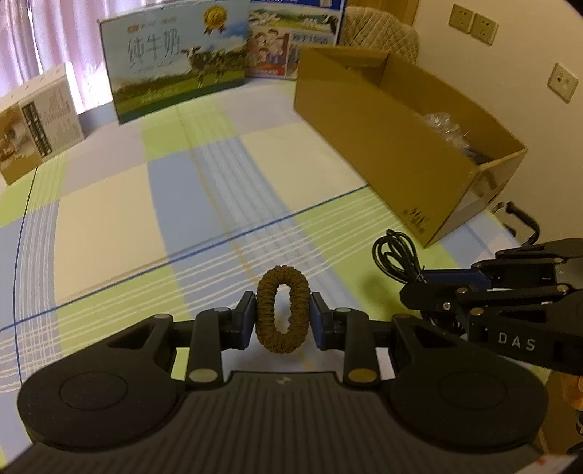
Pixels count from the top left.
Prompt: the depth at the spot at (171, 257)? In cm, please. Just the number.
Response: 26.3

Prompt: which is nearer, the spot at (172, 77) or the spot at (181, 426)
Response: spot at (181, 426)

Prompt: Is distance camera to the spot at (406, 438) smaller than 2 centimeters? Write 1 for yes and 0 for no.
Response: 0

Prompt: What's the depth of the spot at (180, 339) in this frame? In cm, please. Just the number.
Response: 8.9

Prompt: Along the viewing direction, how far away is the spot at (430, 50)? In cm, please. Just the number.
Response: 69.0

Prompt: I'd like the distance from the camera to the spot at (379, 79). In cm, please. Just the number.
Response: 48.3

